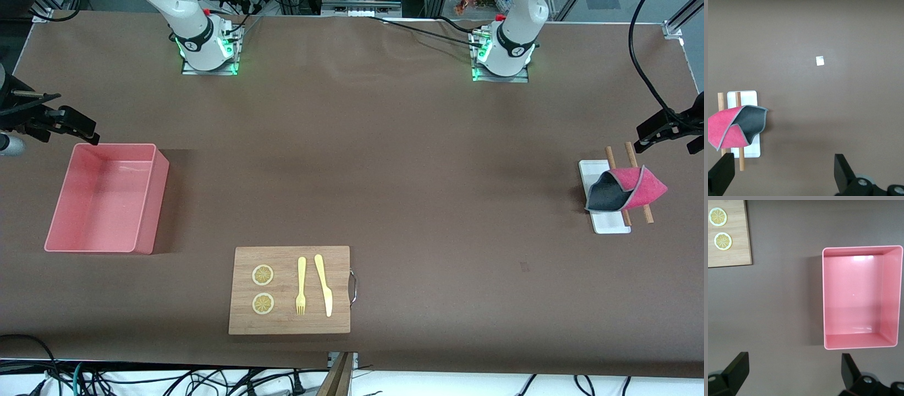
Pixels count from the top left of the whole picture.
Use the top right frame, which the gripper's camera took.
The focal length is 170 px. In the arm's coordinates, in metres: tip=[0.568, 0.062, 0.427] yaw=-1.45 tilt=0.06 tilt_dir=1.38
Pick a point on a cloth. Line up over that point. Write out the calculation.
Cloth: pixel (733, 128)
Where the gripper would land: (800, 101)
Gap right in the image ≈ -0.183 m
Gap up in the image ≈ -0.053 m
Image right, in the arm's axes = (cos(yaw), sin(yaw)) = (cos(-1.45), sin(-1.45)) = (0.121, -0.993)
Image up, in the arm's axes = (-sin(yaw), cos(yaw)) = (0.993, 0.121)
Move = gap right × image right + gap up × image up = -0.183 × (0.121, -0.993) + (-0.053) × (0.993, 0.121) = (-0.075, 0.175) m
Goal = tip + move = (0.568, 0.062) + (-0.075, 0.175) = (0.493, 0.237) m
Length of the move = √((-0.075)² + 0.175²) = 0.190 m
Lined up before moving (within 0.02 m)? 0.190 ≥ 0.02, so no
